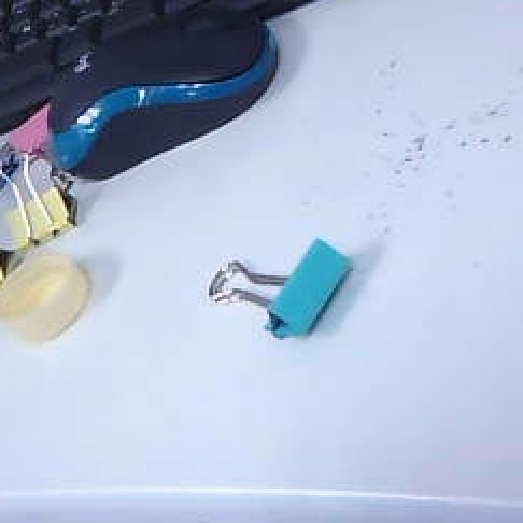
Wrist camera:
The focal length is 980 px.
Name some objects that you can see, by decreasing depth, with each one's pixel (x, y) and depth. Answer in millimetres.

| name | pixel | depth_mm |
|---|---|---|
| yellow binder clip | [48, 214] | 373 |
| black computer mouse | [132, 97] | 355 |
| teal binder clip | [321, 270] | 264 |

